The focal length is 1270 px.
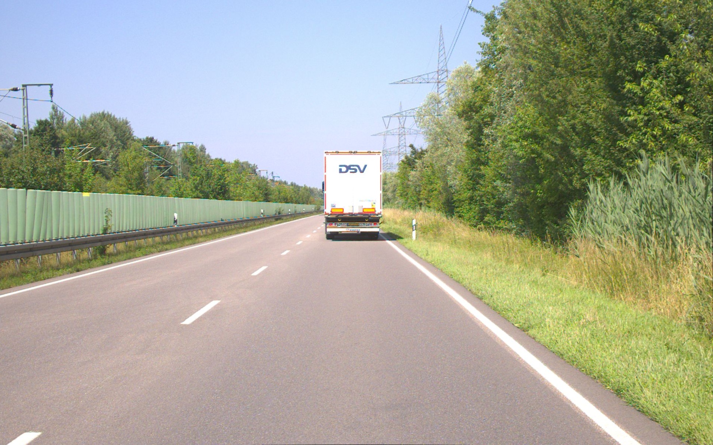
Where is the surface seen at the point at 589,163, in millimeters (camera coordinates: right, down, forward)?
(6815, -1579, 36861)

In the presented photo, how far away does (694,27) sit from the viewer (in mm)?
28034

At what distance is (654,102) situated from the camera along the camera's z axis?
31395 millimetres

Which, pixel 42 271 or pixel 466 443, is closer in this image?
pixel 466 443

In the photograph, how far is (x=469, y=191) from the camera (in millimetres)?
79164

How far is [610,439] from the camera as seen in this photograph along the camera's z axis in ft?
26.8

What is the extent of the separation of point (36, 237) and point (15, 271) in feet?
6.83

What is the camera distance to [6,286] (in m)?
23.6

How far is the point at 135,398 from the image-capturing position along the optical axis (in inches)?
391

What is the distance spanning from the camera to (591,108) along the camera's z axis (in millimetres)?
35732

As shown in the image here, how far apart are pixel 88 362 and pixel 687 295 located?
7.80 m

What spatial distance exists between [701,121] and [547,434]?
69.8 feet

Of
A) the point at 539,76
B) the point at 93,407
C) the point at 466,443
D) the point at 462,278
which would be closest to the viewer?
the point at 466,443

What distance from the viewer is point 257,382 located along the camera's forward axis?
10733mm

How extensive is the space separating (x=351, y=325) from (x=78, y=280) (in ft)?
37.6

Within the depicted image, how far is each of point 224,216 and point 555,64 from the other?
3384 cm

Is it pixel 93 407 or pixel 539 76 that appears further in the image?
pixel 539 76

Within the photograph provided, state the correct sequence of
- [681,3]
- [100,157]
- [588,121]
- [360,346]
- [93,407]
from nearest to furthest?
[93,407], [360,346], [681,3], [588,121], [100,157]

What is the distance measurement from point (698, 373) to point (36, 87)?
60.6m

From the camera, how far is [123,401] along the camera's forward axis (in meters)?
9.80

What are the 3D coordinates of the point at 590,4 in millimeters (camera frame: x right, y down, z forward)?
(6834, -6140, 36805)

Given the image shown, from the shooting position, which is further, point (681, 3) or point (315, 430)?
point (681, 3)

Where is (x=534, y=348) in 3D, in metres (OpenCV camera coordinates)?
(1.87, 1.34, 13.17)
